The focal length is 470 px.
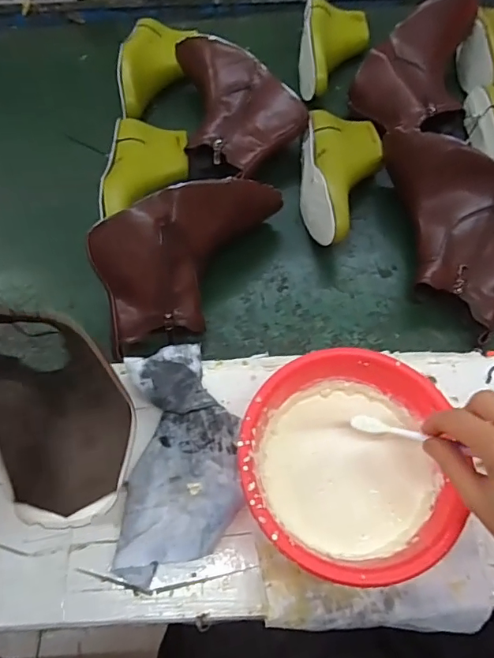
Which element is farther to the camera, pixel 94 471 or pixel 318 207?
pixel 318 207

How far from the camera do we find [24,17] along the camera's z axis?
88.3 cm

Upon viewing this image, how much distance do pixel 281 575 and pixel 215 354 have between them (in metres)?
0.25

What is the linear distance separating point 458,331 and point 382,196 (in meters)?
0.23

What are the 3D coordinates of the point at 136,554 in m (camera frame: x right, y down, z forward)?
(-0.100, 0.204, 0.428)

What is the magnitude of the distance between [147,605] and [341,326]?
357mm

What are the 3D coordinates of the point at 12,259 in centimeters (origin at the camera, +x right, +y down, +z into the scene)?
(-32.0, -9.5, 64.4)

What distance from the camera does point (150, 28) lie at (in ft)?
2.51

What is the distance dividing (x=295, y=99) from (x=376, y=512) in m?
0.54

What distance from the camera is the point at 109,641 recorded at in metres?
1.05

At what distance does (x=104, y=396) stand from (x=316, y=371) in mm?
198

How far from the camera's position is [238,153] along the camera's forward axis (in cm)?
64.1

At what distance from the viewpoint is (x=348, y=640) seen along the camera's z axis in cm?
46.6

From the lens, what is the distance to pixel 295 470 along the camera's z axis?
0.45 meters

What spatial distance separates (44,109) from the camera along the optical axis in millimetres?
761

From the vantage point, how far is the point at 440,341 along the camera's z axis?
0.56 metres

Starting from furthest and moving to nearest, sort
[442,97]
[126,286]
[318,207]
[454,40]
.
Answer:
[454,40] > [442,97] > [318,207] > [126,286]

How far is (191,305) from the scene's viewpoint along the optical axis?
0.55 m

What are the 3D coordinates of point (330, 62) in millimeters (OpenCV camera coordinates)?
(134, -428, 759)

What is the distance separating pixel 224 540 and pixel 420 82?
0.67 meters

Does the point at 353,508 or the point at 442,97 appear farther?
the point at 442,97

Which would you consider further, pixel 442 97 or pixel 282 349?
pixel 442 97

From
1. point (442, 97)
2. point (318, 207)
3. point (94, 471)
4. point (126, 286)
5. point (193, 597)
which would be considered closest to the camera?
point (94, 471)
